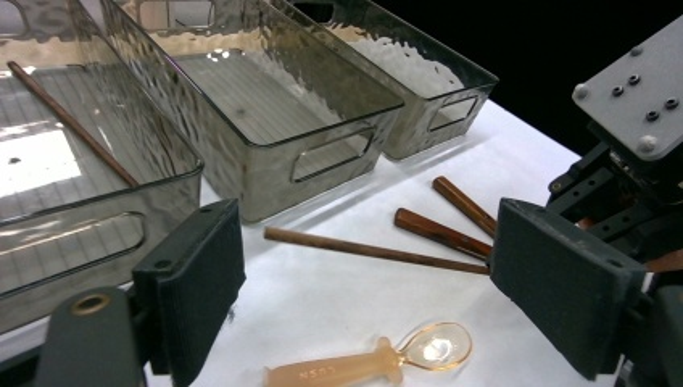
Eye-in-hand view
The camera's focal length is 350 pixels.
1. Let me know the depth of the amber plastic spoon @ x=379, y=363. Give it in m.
approximately 0.210m
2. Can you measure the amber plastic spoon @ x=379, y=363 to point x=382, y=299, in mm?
approximately 46mm
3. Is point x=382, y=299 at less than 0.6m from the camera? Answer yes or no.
yes
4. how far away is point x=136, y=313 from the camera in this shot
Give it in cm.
approximately 6.5cm
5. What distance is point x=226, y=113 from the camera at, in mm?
approximately 345mm
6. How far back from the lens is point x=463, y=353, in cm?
approximately 23.1cm
